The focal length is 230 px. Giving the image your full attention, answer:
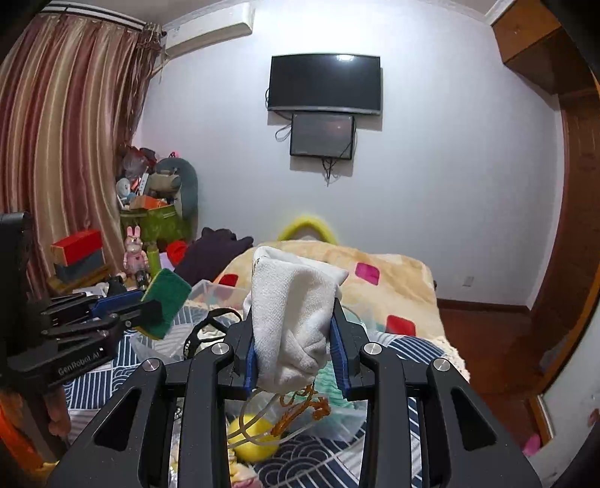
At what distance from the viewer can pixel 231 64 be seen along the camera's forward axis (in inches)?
50.77

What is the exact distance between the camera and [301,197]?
60.19 inches

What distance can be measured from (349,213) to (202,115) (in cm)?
133.5

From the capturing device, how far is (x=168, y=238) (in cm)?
152.1

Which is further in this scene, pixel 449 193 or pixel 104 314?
pixel 449 193

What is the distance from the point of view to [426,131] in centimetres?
116.7

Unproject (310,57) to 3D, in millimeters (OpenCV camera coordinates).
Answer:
(107, -1234, 1115)

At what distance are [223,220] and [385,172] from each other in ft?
3.999

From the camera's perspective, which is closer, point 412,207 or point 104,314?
point 104,314

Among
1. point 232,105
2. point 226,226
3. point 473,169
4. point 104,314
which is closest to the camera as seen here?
point 104,314

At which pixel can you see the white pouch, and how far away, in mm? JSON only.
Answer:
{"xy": [293, 312], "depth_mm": 107}

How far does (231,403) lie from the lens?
180 millimetres

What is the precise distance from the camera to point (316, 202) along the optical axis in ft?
4.973

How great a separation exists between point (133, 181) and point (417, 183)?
212.4 centimetres

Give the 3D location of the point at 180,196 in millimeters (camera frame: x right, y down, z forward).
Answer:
(-841, -388, 1542)

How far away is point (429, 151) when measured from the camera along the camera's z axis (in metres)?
1.207

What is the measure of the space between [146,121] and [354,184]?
6.304ft

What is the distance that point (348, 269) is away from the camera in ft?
2.417
